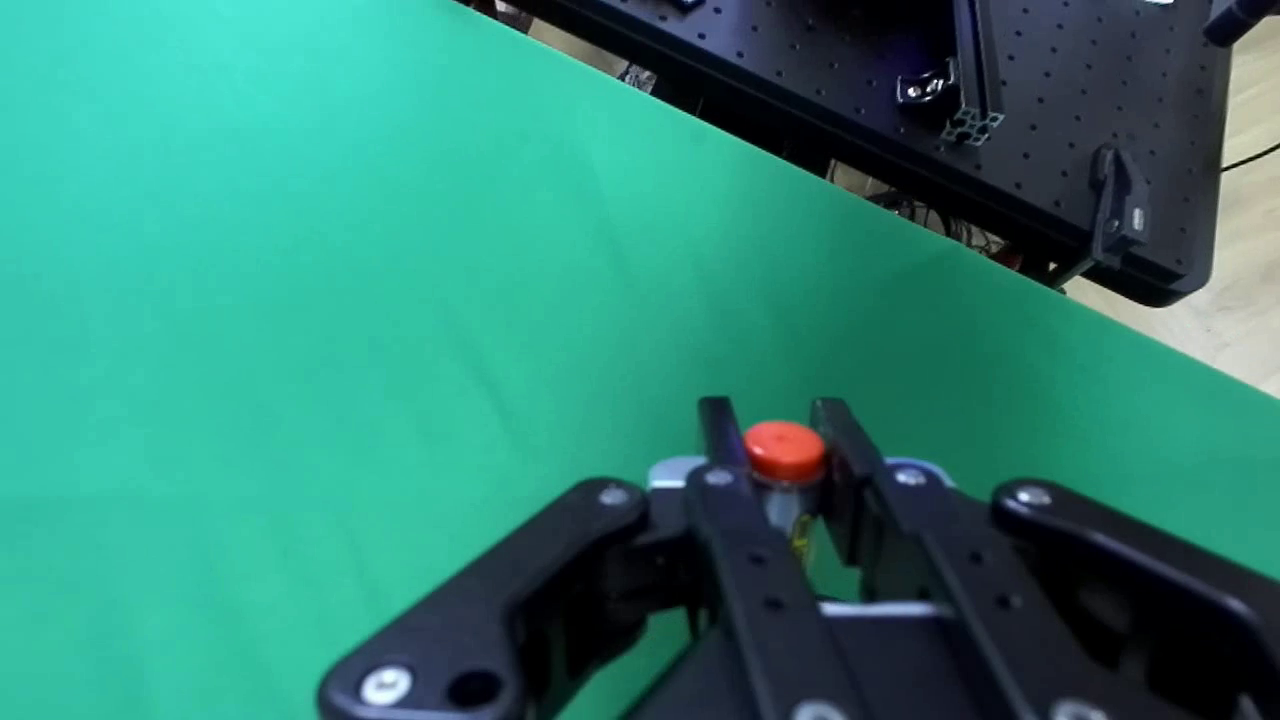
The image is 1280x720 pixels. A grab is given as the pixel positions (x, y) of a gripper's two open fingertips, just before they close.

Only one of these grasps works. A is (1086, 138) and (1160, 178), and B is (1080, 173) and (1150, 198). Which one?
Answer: B

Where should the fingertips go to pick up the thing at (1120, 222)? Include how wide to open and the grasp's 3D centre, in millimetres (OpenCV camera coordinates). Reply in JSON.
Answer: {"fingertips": [[1067, 190], [1164, 237]], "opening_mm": 72, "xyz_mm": [323, -103, 503]}

